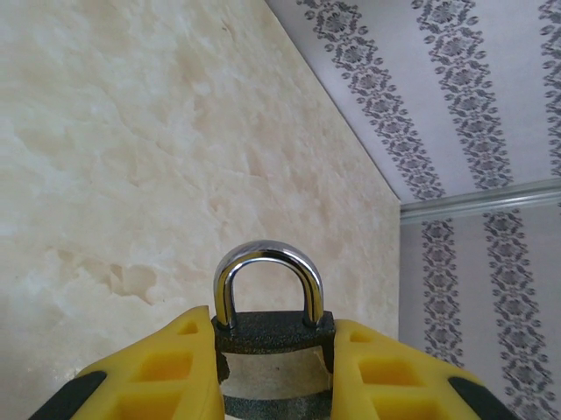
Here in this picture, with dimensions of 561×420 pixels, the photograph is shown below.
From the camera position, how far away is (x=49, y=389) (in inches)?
8.10

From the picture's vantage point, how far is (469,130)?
24.84 inches

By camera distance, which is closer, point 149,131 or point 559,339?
point 149,131

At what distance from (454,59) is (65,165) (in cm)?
54.4

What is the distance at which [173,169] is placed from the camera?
1.008ft

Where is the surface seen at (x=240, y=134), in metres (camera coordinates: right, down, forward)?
(-0.039, -0.089, 0.392)

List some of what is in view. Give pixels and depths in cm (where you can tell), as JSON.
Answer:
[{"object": "padlock", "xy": [273, 331], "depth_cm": 8.7}, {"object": "steel shackle", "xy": [268, 262]}]

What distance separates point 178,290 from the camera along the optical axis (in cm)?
29.1

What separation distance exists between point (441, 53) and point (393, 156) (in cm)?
24.1

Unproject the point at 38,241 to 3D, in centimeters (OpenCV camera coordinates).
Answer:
(-14.8, 1.8, 21.3)

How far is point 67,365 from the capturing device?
0.707 ft

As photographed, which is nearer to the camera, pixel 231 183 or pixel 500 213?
pixel 231 183

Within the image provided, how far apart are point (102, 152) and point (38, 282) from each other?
0.10 meters

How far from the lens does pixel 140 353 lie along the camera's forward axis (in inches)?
2.84

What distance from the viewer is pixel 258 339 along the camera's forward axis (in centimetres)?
8.5

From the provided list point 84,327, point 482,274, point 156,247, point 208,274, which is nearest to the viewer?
point 84,327

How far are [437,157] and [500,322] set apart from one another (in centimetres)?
34.4

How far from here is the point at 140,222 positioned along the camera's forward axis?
273 mm
